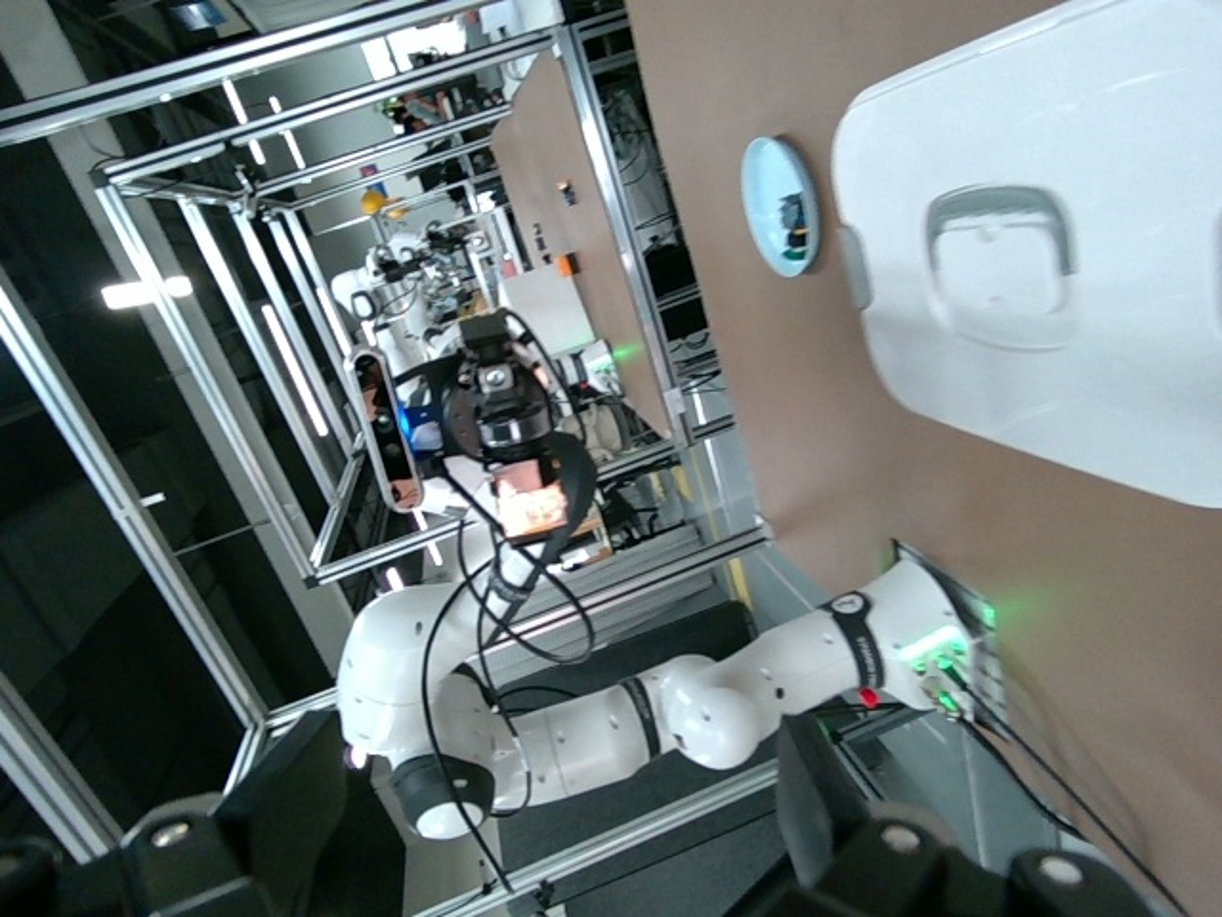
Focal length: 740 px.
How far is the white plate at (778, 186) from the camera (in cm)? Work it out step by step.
True size ≈ 17.8 cm
Edges: (769, 138), (792, 275)
Apparent size = √((792 − 769)² + (275 − 138)²) = 139 px
Distance from the camera = focal length × true size ÷ apparent size = 740 × 17.8 ÷ 139 = 94.8 cm
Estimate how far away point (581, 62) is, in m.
1.876
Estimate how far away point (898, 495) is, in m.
0.976
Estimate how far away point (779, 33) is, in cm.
84.5
